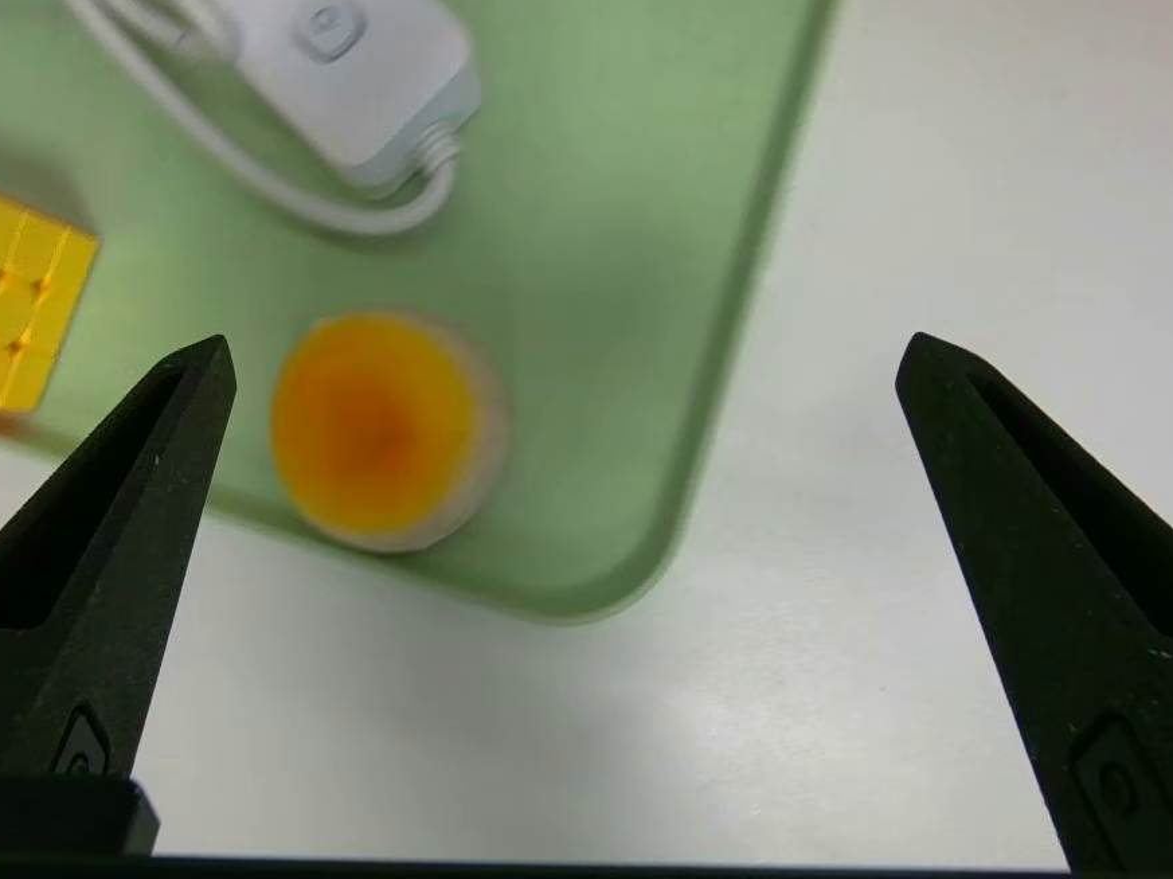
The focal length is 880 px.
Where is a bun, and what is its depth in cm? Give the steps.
Position in the image: (379, 428)
Opposite edges: (391, 312), (391, 553)
Apparent size = 553 - 312 = 241 px
Physical size ≈ 6.2 cm
Depth = focal length · physical size / apparent size = 880 · 6.2 / 241 = 22.6 cm
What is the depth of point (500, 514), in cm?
24.8
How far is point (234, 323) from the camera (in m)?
0.258
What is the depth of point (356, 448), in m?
0.219
